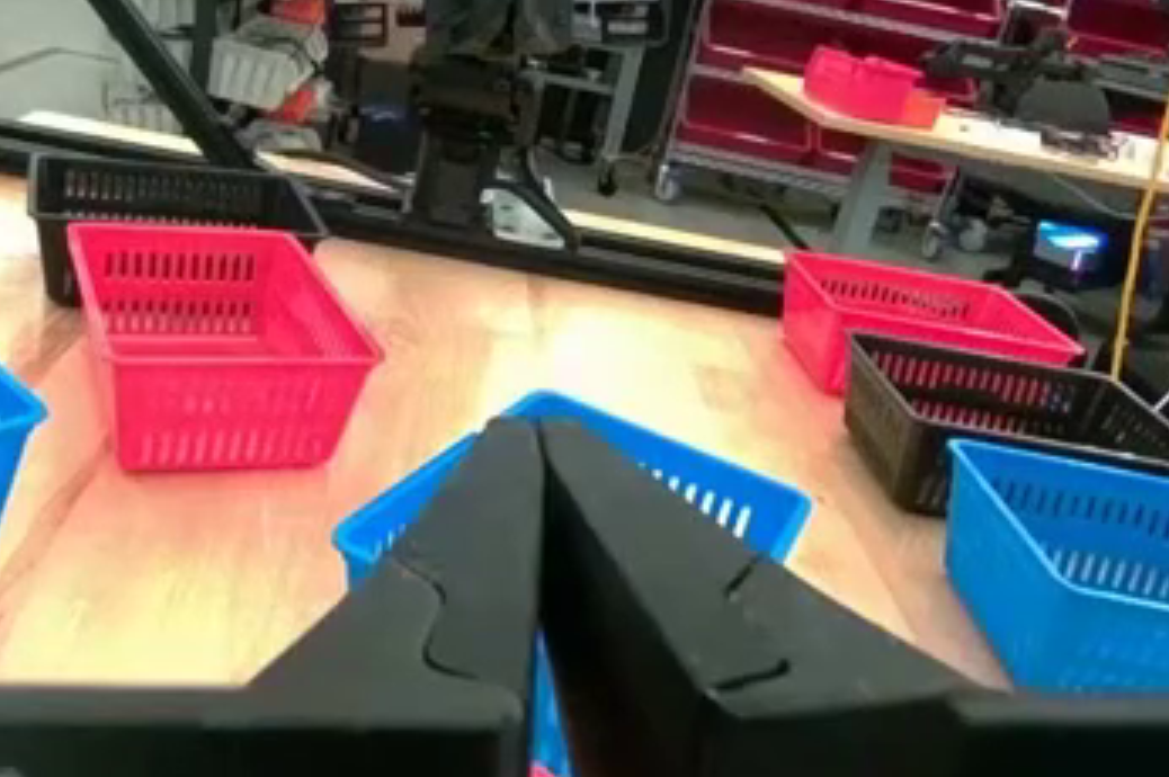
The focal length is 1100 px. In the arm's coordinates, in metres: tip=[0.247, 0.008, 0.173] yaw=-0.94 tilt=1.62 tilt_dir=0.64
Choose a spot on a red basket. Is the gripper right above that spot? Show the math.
Red basket: pixel (234, 400)
Where the gripper would land: below the picture
Gap right in the picture ≈ -0.064 m
Gap up in the picture ≈ 0.289 m
Picture right, in the arm's axes = (cos(yaw), sin(yaw)) = (cos(-0.94), sin(-0.94)) = (0.590, -0.808)
Picture up, in the arm's axes = (-sin(yaw), cos(yaw)) = (0.808, 0.590)
Move = gap right * picture right + gap up * picture up = -0.064 * (0.590, -0.808) + 0.289 * (0.808, 0.590) = (0.196, 0.222) m
Target = tip + move = (0.247, 0.008) + (0.196, 0.222) = (0.443, 0.230) m
Length of the move = sqrt(0.196^2 + 0.222^2) = 0.296 m
Lined up (within 0.02 m)? 0.296 >= 0.02, so no
